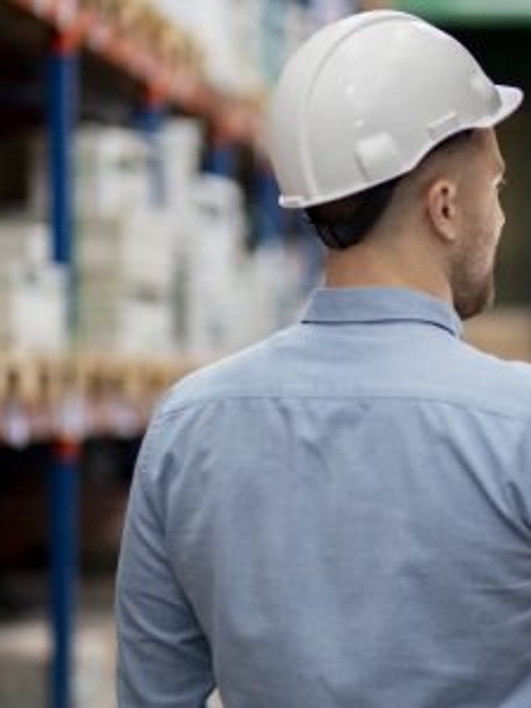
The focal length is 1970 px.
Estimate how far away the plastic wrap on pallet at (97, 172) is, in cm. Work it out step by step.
Edges: (31, 172), (150, 171)
Physical size ≈ 34.7 cm
Size in pixels = √((150 − 31)² + (172 − 171)²) = 119 px
Distance from the camera = focal length × physical size / size in pixels = 1970 × 34.7 / 119 = 574.4 cm
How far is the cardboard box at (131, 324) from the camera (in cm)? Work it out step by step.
Edges: (77, 320), (174, 327)
Physical size ≈ 28.5 cm
Size in pixels = √((174 − 77)² + (327 − 320)²) = 97 px
Distance from the camera = focal length × physical size / size in pixels = 1970 × 28.5 / 97 = 578.8 cm
